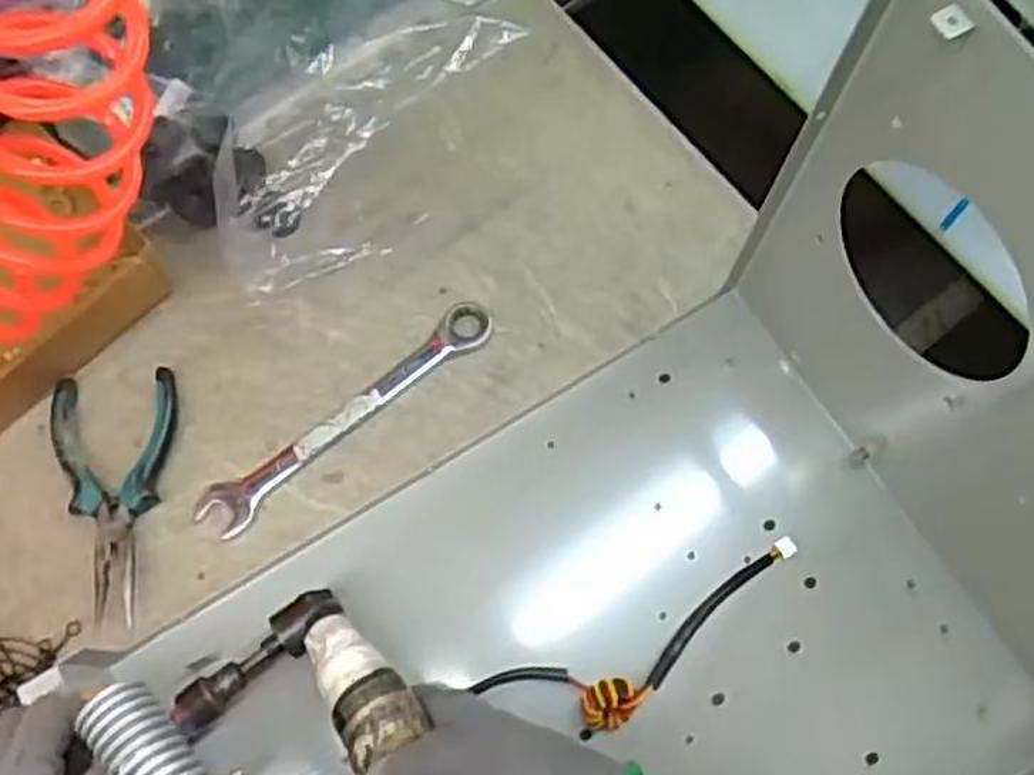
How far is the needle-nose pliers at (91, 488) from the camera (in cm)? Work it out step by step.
Edges: (167, 367), (98, 624)
Physical size across the view ≈ 16.4 cm
Size in pixels = √((167 − 98)² + (624 − 367)²) = 266 px
Focal length ≈ 930 px
Depth = focal length × physical size / size in pixels = 930 × 16.4 / 266 = 57.3 cm
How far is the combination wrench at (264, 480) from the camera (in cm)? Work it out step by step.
Edges: (200, 522), (478, 304)
Physical size across the view ≈ 22.7 cm
Size in pixels = √((478 − 200)² + (522 − 304)²) = 353 px
Depth = focal length × physical size / size in pixels = 930 × 22.7 / 353 = 59.8 cm
